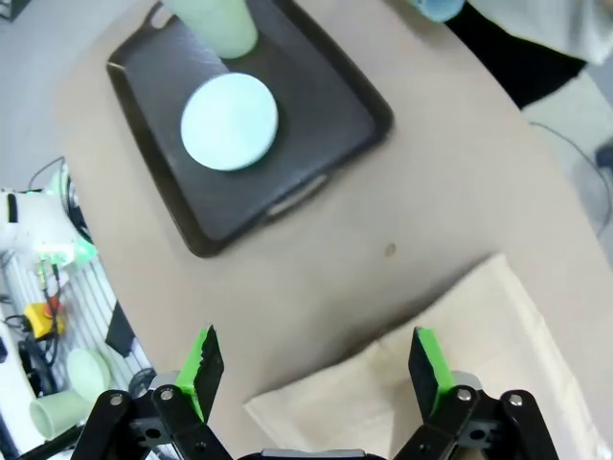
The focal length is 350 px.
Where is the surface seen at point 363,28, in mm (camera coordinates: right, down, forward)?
(73, -274, 398)

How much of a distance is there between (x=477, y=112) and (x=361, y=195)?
0.584 ft

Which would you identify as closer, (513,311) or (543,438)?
(543,438)

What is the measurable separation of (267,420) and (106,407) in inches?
14.40

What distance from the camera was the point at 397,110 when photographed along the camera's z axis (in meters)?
0.386

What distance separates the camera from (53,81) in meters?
1.625

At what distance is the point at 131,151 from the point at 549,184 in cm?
56.5

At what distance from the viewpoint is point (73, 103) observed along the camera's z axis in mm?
493

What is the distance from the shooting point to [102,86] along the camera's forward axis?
47.9 centimetres

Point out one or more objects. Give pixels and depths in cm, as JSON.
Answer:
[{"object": "beige mat", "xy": [479, 334], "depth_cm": 34.3}]

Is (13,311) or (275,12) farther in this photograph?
(13,311)

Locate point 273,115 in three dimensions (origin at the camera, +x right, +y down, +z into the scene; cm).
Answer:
(-3.7, -12.9, 35.5)

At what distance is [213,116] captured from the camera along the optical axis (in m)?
0.371

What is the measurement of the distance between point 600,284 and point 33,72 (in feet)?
9.758

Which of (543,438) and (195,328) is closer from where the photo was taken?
(543,438)

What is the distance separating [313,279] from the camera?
39.7cm

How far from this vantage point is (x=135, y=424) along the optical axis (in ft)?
0.279

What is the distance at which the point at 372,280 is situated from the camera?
384mm
